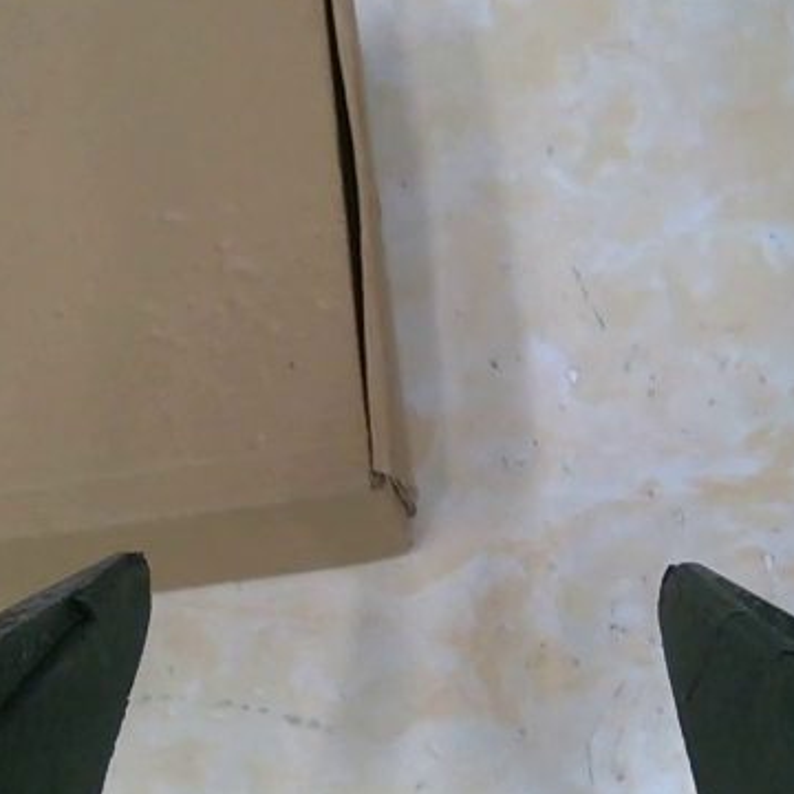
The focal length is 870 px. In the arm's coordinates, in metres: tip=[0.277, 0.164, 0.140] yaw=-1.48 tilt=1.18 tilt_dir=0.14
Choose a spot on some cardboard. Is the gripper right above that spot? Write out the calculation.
Cardboard: pixel (51, 292)
Where the gripper would land: (447, 661)
Gap right in the image ≈ -0.104 m
Gap up in the image ≈ 0.094 m
Image right, in the arm's axes = (cos(yaw), sin(yaw)) = (cos(-1.48), sin(-1.48)) = (0.091, -0.996)
Image up, in the arm's axes = (-sin(yaw), cos(yaw)) = (0.996, 0.091)
Move = gap right × image right + gap up × image up = -0.104 × (0.091, -0.996) + 0.094 × (0.996, 0.091) = (0.084, 0.112) m
Goal = tip + move = (0.277, 0.164) + (0.084, 0.112) = (0.361, 0.276) m
Length of the move = √(0.084² + 0.112²) = 0.140 m
Lined up (within 0.02 m)? 0.140 ≥ 0.02, so no
